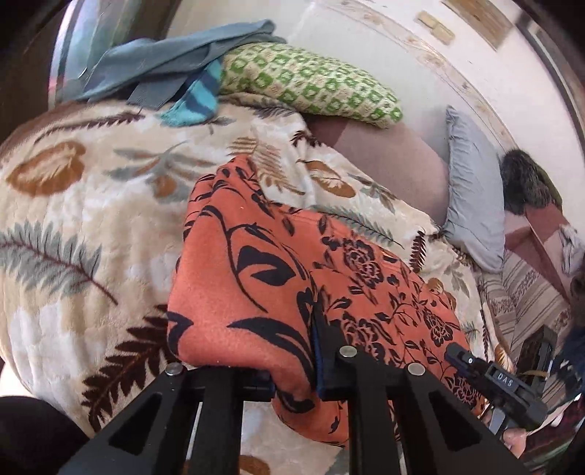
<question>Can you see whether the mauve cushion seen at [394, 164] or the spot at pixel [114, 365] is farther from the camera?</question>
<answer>The mauve cushion seen at [394, 164].</answer>
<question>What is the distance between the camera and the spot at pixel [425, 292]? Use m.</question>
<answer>0.334 metres.</answer>
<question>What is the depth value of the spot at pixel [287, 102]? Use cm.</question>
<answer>47.5 centimetres.</answer>
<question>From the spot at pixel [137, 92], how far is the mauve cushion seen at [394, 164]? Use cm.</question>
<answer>70.6 centimetres.</answer>
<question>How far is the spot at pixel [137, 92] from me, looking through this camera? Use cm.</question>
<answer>29.7 centimetres.</answer>
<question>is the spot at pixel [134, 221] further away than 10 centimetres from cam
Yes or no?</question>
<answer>Yes.</answer>
